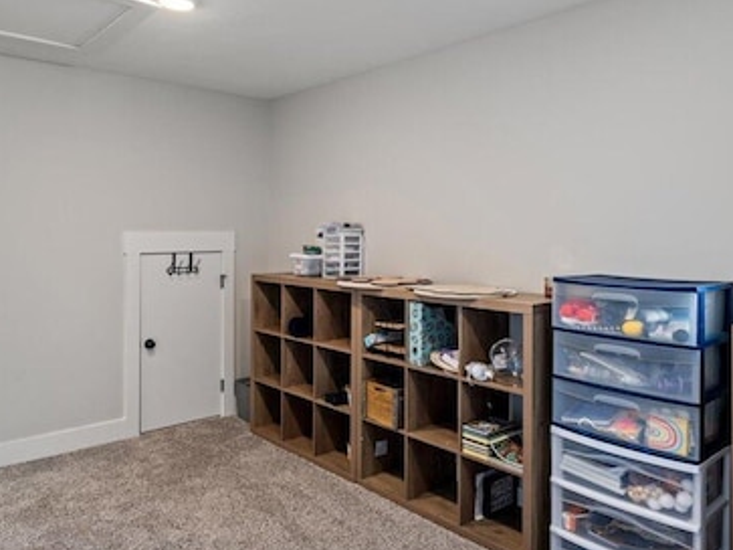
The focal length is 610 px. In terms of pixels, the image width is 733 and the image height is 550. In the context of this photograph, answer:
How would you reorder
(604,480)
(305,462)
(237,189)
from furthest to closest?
(237,189)
(305,462)
(604,480)

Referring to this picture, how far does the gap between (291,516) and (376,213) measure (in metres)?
1.75

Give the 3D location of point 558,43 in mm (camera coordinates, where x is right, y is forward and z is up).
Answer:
(865, 2701, 1046)

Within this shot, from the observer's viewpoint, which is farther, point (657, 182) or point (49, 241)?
point (49, 241)

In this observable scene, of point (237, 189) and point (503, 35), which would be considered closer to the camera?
point (503, 35)

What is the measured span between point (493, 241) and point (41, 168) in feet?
8.72

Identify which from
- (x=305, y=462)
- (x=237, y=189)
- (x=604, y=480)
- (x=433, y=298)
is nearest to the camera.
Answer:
(x=604, y=480)

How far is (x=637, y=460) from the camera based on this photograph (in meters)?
2.17

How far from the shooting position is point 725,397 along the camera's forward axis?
7.30ft

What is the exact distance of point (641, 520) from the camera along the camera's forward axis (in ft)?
7.36

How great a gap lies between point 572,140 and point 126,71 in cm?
275

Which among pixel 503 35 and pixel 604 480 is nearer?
pixel 604 480

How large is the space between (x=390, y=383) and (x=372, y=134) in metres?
1.50

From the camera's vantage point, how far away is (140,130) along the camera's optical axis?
3949mm

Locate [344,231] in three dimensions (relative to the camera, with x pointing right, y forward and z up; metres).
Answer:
(-0.14, 3.76, 0.27)

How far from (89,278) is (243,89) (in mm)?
1627

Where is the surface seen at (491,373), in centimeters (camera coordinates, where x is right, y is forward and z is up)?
(54, 269, -42)

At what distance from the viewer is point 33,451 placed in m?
3.64

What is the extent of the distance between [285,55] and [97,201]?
150cm

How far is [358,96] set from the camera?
3.81 metres

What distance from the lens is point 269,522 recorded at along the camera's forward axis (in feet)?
9.42

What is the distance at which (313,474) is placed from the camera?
3420 mm

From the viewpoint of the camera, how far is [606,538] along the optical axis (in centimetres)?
231
